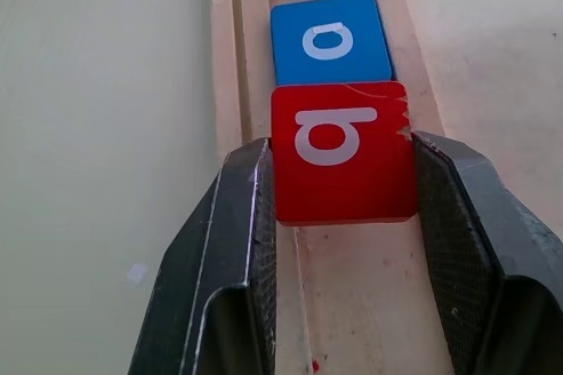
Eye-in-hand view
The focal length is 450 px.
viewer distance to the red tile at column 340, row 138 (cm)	10
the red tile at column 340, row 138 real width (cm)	3
